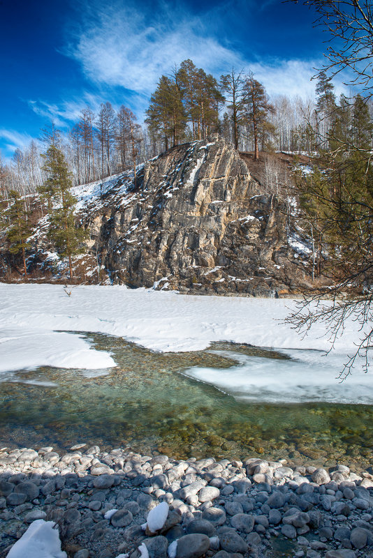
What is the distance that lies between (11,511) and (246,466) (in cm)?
311

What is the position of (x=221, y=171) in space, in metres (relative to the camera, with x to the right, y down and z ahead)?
(3.83, -11.87, 30.89)

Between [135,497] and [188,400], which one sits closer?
[135,497]

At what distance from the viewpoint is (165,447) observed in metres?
4.82

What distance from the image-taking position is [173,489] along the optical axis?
3697 mm

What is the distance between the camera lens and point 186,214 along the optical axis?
97.2ft

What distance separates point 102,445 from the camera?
486cm

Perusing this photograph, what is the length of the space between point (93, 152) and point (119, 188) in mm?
32040

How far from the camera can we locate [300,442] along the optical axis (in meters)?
4.99

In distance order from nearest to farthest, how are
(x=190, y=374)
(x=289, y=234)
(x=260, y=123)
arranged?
(x=190, y=374)
(x=289, y=234)
(x=260, y=123)

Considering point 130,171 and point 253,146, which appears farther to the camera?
point 253,146

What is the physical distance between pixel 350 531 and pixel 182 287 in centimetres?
2321

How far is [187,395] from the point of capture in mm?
7137

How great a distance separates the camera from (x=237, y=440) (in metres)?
5.07

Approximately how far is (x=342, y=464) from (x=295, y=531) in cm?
184

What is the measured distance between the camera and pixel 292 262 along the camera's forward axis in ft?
85.5

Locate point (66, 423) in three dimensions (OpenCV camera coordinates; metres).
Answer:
(-2.41, 2.90, 5.61)

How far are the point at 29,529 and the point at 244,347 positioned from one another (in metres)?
9.75

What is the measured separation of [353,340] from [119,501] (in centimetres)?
1079

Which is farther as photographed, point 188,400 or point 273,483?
point 188,400

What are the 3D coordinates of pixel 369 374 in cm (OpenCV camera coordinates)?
(540, 284, 824)

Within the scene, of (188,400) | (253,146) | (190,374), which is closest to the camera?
(188,400)

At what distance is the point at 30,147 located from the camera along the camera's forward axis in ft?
240
